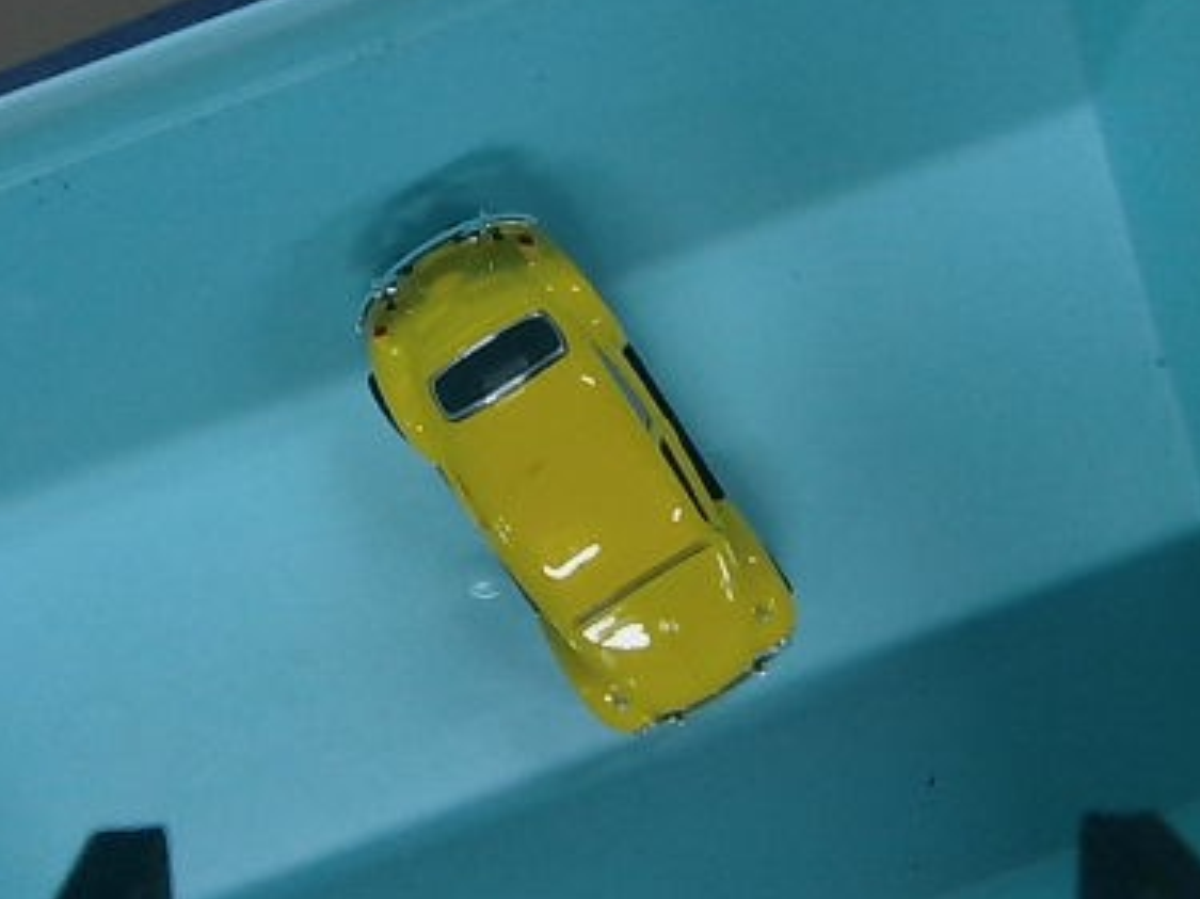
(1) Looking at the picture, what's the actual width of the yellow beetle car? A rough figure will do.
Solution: Best guess: 4 centimeters.
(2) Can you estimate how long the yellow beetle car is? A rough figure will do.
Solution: Maybe 11 centimeters.
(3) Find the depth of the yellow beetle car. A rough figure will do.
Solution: The yellow beetle car sits about 27 centimeters away.
